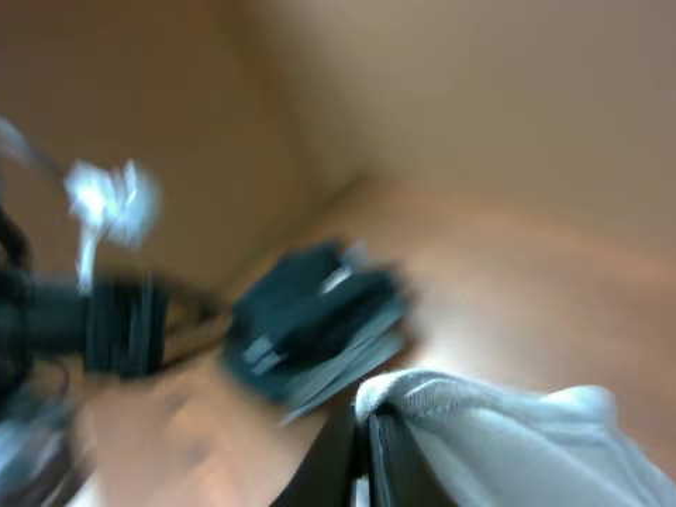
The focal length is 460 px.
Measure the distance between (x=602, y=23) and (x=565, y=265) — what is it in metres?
0.324

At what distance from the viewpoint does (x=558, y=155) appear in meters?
0.614

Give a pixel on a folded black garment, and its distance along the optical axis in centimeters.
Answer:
[318,331], 59.7 centimeters

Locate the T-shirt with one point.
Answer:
[482,421]

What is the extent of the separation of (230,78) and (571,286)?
681 mm

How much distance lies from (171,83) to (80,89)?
0.452 ft

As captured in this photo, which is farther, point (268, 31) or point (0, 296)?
point (268, 31)

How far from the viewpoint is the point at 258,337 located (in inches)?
24.77

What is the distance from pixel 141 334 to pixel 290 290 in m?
0.414

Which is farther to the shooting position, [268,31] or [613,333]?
[268,31]

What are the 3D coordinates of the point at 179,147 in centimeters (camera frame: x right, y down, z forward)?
(-28.5, -19.2, 84.0)

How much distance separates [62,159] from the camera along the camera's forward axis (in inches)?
29.48

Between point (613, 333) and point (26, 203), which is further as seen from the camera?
point (26, 203)

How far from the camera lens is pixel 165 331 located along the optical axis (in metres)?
0.268

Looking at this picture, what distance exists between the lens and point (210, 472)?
653 mm

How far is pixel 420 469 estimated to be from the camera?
0.062 meters

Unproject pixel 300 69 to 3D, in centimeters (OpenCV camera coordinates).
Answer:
(-7.3, -36.8, 91.9)

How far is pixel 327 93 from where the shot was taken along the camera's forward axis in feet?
3.134

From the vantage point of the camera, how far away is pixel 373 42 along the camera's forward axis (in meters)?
0.748
